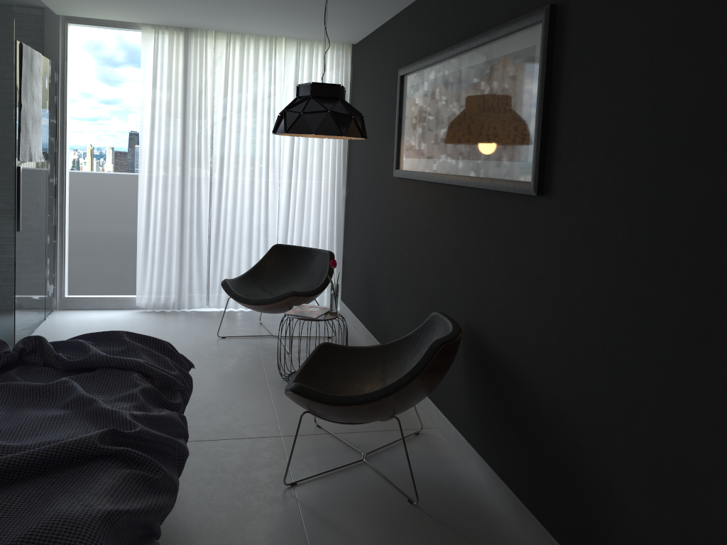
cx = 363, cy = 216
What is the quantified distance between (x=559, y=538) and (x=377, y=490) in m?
0.81

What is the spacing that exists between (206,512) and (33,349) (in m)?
0.96

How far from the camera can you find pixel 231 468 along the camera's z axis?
2.87 m

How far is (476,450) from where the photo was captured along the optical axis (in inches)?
116

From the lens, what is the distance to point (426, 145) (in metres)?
3.74

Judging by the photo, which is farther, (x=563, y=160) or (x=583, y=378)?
(x=563, y=160)

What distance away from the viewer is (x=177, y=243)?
5.60 metres

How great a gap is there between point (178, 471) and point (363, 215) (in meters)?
3.25

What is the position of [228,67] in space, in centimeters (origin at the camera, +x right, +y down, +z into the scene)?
(-118, -130, 548)

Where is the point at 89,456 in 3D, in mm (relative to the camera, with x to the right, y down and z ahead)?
(-802, 702, 1832)

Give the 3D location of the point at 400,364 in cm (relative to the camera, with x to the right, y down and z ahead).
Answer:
(19, 76, 321)

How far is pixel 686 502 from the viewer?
1.67 meters

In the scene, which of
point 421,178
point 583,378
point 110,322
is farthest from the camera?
point 110,322

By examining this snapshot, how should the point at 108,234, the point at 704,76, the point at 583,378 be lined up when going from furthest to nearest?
the point at 108,234
the point at 583,378
the point at 704,76

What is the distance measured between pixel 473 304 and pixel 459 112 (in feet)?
3.24

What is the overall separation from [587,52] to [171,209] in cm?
420

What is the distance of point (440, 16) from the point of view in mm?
3591

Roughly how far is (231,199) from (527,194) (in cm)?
364

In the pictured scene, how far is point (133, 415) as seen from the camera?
2.05m

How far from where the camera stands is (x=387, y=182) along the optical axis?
454 centimetres

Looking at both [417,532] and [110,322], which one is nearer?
[417,532]

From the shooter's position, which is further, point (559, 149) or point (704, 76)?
point (559, 149)

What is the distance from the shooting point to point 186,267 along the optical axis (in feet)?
18.5
